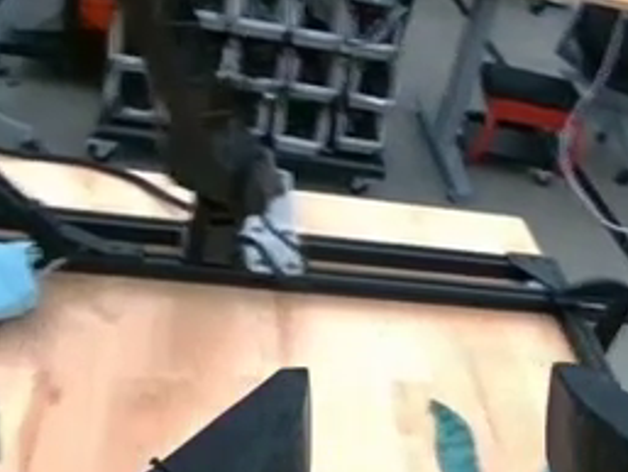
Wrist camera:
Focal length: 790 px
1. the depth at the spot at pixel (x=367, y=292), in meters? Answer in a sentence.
The spot at pixel (x=367, y=292) is at a depth of 0.791 m.
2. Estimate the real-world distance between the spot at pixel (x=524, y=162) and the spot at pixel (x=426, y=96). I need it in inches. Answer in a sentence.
The estimated distance from the spot at pixel (x=426, y=96) to the spot at pixel (x=524, y=162) is 22.7 in.
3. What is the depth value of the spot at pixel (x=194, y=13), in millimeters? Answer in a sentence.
The range from the camera to the spot at pixel (x=194, y=13) is 545 mm.
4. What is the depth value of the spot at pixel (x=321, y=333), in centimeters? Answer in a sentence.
Relative to the camera, the spot at pixel (x=321, y=333) sits at a depth of 73.9 cm.
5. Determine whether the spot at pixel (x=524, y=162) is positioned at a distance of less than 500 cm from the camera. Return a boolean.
true
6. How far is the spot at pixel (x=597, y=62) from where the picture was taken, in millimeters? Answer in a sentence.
The spot at pixel (x=597, y=62) is at a depth of 2954 mm.
